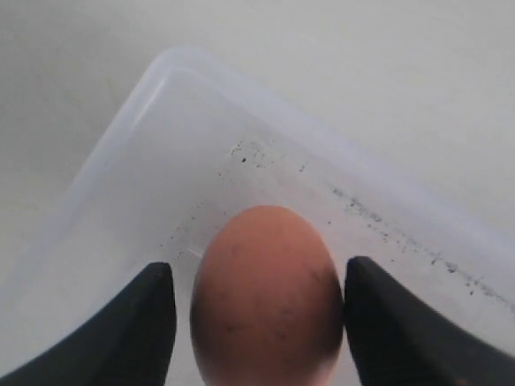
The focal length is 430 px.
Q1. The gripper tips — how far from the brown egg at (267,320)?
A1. About 1.6 centimetres.

